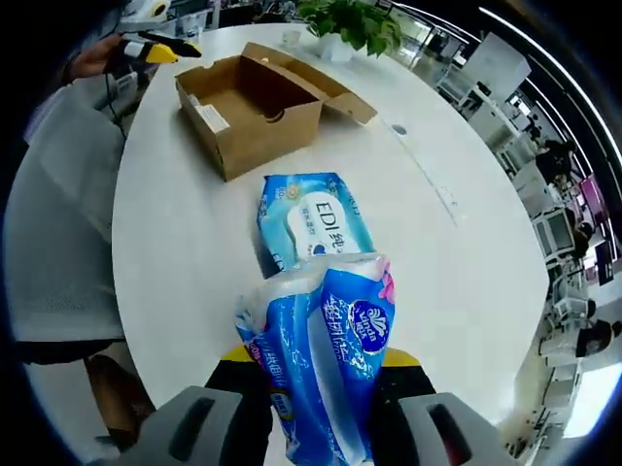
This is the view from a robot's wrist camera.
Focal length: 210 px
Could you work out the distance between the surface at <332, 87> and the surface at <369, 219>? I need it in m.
roughly 0.328 m
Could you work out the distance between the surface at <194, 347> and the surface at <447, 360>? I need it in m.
roughly 0.351 m
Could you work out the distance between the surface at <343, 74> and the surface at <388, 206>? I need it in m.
roughly 0.513 m
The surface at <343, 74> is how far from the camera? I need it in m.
0.470 m or so.
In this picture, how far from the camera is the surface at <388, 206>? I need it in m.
Looks like 0.306 m.
